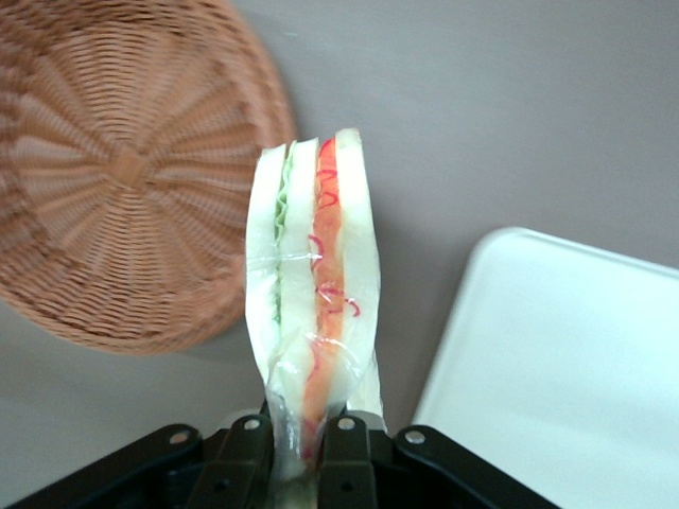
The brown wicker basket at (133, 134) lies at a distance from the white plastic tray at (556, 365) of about 15.8 inches.
